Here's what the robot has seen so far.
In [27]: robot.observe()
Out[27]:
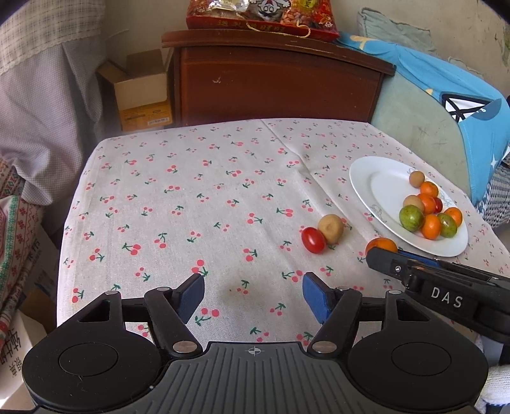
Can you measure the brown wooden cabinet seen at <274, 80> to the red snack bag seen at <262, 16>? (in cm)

That's roughly 24.7 centimeters.

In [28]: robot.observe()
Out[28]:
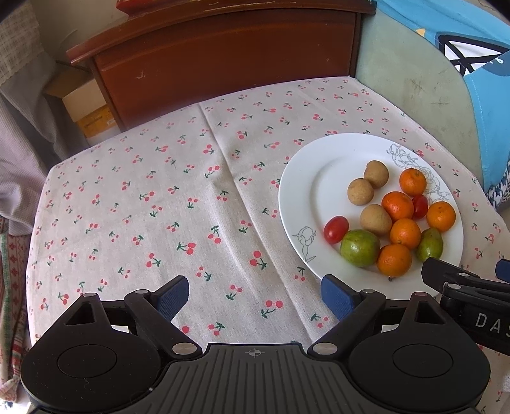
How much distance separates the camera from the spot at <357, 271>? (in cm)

About 17.5 centimeters.

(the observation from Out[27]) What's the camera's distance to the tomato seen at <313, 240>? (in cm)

About 20.5 centimeters.

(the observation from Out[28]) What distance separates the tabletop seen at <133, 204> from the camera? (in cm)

That's 24.3 centimeters.

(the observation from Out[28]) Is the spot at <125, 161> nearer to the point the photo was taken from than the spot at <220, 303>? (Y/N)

N.

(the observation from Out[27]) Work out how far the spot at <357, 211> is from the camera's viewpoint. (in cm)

Looks like 26.1 centimeters.

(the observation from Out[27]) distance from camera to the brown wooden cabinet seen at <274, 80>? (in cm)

Looks like 38.1 centimeters.

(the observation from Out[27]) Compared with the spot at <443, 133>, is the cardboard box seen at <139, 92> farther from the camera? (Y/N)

Y.

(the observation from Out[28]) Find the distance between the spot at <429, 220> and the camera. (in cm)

It's roughly 18.6 centimeters from the lens.

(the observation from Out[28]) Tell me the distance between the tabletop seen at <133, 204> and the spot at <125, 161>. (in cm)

About 8.2 centimeters apart.

